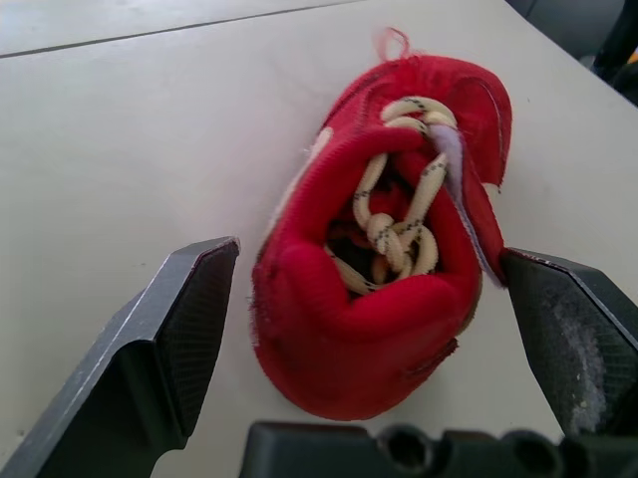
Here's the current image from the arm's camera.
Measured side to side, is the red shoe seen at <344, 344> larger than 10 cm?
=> No
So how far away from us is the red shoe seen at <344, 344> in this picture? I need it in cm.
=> Estimated at 7.9 cm.
